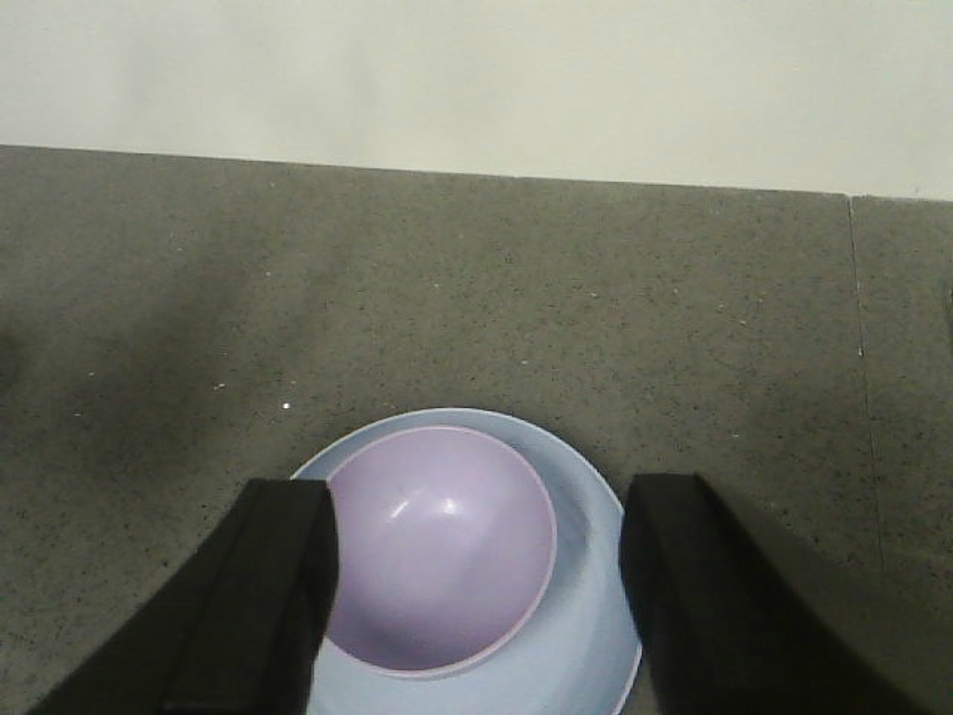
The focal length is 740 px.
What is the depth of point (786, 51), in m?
0.531
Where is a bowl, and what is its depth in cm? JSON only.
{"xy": [444, 513], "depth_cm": 43.3}
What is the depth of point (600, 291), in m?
0.557
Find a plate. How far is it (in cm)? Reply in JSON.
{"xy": [571, 663], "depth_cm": 37.3}
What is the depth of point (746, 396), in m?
0.480
